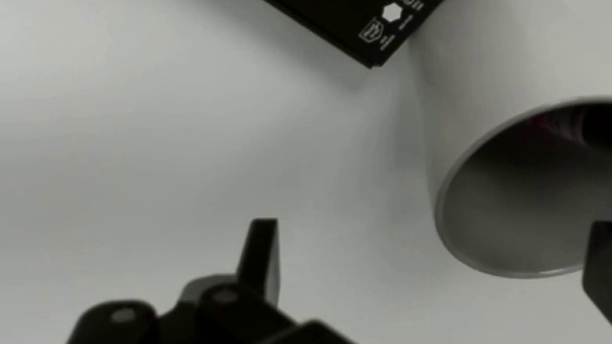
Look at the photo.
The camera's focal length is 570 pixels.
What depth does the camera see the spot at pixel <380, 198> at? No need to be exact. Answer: 366mm
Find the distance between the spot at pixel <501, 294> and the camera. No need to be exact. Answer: 433mm
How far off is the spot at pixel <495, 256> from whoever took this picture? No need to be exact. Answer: 211mm
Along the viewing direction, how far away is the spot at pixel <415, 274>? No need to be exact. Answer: 417mm
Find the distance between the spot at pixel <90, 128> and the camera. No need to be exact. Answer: 330mm
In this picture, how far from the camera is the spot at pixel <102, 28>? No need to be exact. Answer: 289mm
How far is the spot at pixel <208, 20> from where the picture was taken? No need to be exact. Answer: 286mm
